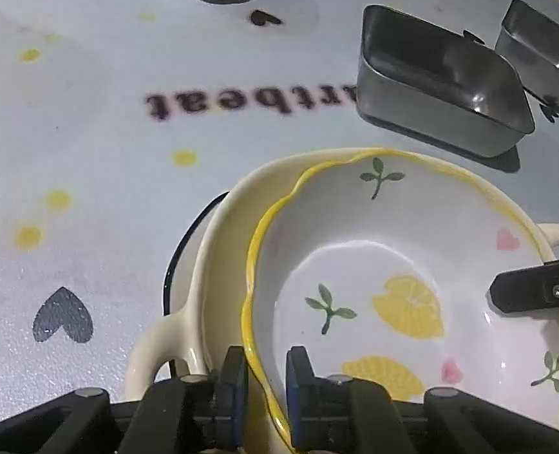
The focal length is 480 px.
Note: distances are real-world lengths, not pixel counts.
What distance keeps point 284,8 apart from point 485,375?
34.2 centimetres

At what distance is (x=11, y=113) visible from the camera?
262mm

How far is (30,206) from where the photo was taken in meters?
0.23

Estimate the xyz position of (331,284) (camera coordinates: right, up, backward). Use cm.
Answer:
(2.2, -2.4, -20.0)

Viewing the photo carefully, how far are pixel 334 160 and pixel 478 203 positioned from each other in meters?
0.07

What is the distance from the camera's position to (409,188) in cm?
21.0

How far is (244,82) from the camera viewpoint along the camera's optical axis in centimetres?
32.4

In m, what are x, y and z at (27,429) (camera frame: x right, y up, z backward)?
(-0.047, -0.038, -0.075)

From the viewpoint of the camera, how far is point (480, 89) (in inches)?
14.81

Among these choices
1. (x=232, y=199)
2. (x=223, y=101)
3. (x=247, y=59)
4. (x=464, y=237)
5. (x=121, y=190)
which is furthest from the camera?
(x=247, y=59)

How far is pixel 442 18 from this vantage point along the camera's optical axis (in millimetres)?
472

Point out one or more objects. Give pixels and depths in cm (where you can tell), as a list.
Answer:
- small steel tray (543, 50)
- cream two-handled dish (225, 227): 17.2 cm
- large steel tray (437, 92)

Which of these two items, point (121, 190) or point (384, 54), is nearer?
point (121, 190)

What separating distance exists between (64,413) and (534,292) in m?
0.18

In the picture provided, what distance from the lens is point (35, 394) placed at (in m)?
0.18

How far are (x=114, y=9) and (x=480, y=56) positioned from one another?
30.1 centimetres

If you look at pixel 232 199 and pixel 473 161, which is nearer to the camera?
pixel 232 199

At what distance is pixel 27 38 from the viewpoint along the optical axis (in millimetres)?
305
